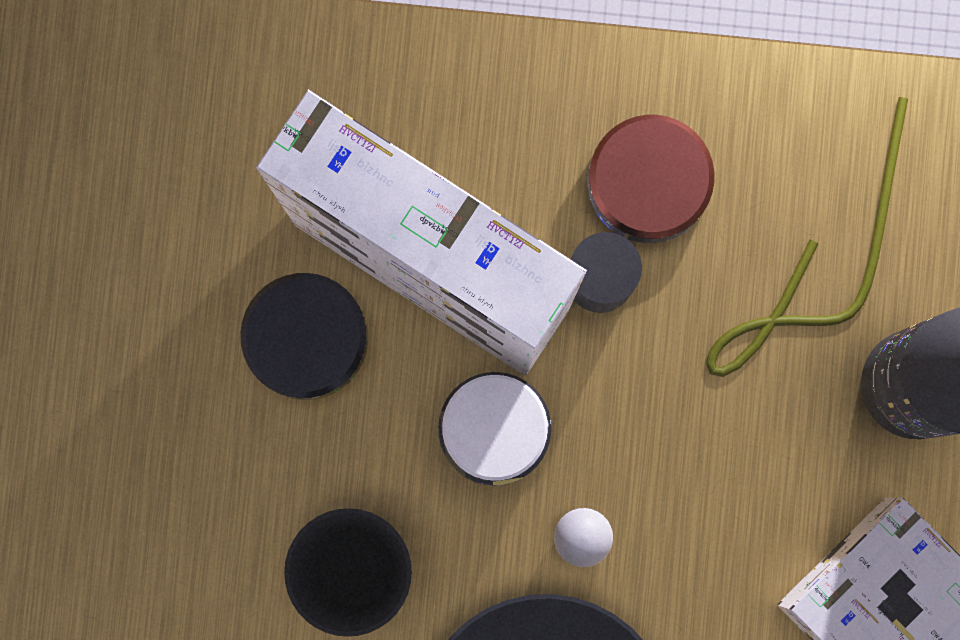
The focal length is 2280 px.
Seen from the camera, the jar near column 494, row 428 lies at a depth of 144 cm.
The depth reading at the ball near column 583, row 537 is 152 cm.
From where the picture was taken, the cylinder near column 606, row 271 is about 150 cm away.
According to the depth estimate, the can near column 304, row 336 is 154 cm from the camera.
